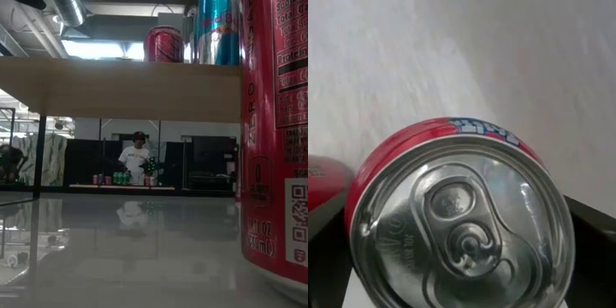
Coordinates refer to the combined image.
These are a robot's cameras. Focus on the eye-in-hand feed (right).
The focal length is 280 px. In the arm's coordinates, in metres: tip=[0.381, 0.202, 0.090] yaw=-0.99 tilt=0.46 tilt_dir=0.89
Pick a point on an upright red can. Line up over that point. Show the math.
Upright red can: pixel (463, 226)
Going straight down, the gripper lands at: (454, 199)
Offset right in the image ≈ 0.004 m
Offset up in the image ≈ -0.004 m
Image right, in the arm's axes = (cos(yaw), sin(yaw)) = (cos(-0.99), sin(-0.99)) = (0.549, -0.836)
Image up, in the arm's axes = (-sin(yaw), cos(yaw)) = (0.836, 0.549)
Move = offset right × image right + offset up × image up = 0.004 × (0.549, -0.836) + (-0.004) × (0.836, 0.549) = (-0.001, -0.006) m
Goal = tip + move = (0.381, 0.202) + (-0.001, -0.006) = (0.380, 0.196) m
Distance to move = √((-0.001)² + (-0.006)²) = 0.006 m
Lined up before moving (within 0.02 m)? 0.006 < 0.02, so yes
